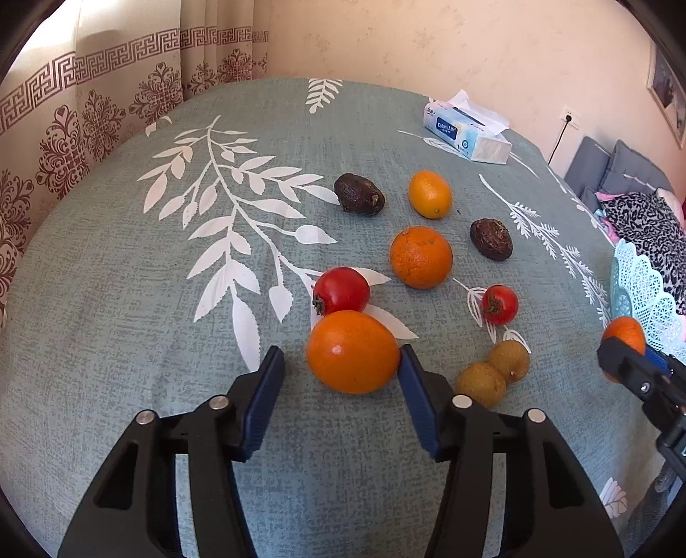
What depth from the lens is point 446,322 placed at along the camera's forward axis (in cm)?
15.2

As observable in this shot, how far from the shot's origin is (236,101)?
0.34 m

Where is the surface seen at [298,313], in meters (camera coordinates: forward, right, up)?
(0.143, -0.023, -0.016)

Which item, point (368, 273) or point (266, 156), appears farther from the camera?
point (266, 156)

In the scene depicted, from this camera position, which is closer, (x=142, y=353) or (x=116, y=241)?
(x=142, y=353)

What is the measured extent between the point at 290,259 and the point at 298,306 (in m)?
0.04

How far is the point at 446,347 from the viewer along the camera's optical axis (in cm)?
14.2

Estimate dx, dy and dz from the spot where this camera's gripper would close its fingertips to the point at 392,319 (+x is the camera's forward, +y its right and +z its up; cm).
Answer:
(1.9, 3.0, 1.4)

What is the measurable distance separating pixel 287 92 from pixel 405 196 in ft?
1.08

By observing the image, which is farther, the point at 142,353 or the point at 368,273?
the point at 368,273

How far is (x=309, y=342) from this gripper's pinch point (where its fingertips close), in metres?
0.03

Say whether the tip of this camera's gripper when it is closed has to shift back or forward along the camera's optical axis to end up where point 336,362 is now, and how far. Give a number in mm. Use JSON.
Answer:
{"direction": "back", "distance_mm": 27}

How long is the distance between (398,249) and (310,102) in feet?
1.15

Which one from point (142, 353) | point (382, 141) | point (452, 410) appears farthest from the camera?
point (382, 141)

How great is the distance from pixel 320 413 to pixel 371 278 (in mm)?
88

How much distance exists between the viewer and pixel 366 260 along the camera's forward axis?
17.4 cm

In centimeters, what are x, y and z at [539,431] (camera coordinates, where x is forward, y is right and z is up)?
(5.4, 6.1, -4.5)

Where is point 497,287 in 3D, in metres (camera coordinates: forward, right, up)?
(0.150, 0.103, -0.003)

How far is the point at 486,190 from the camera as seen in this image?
0.863 ft

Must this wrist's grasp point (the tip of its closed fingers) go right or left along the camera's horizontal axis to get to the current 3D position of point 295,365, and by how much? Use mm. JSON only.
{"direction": "left", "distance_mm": 22}

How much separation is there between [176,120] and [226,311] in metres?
0.36

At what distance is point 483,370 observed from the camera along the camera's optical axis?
11.3 cm

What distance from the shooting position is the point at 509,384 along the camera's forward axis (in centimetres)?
13.0

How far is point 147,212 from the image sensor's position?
0.17 metres

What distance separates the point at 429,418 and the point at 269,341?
8.8 centimetres

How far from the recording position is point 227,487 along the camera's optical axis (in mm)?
45

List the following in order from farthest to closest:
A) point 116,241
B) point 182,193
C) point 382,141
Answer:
1. point 382,141
2. point 182,193
3. point 116,241
